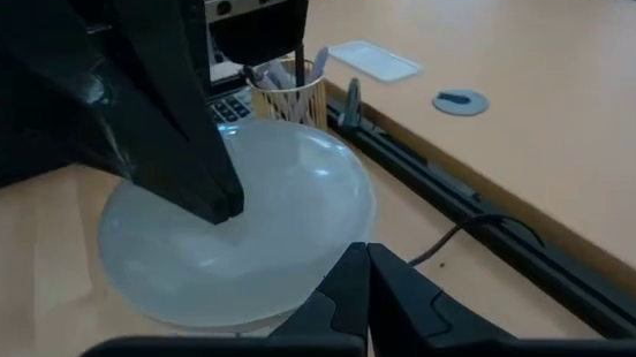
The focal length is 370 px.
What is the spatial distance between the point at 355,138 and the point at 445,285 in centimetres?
20.9

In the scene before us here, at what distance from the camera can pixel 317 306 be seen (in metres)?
0.067

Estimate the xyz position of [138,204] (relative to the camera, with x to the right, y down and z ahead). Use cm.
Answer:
(-6.3, 0.9, 13.4)

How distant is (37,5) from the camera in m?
0.100

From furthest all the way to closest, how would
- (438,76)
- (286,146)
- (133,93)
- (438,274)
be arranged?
(438,76) → (438,274) → (286,146) → (133,93)

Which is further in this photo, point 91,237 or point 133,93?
point 91,237

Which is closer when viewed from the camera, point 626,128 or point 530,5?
point 626,128

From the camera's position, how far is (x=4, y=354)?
10.91 inches

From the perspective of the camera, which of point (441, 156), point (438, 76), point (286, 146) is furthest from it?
point (438, 76)

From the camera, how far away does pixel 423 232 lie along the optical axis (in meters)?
0.336

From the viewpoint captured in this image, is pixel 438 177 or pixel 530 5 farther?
pixel 530 5

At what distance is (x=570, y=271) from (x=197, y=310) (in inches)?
10.86

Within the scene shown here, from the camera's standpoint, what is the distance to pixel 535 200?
35.2 centimetres

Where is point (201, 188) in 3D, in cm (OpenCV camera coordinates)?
(-3.1, 0.3, 10.0)

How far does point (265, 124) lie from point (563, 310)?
10.14 inches

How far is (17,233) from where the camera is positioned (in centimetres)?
38.0

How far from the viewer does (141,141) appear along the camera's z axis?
101 mm

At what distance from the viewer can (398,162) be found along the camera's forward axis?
393mm

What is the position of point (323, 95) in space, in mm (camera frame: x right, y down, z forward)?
(6, -86, 391)

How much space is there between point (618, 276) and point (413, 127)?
0.263 metres

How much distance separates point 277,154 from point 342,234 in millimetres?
42

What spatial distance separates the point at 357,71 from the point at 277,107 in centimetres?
27.3

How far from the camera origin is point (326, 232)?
0.131 m
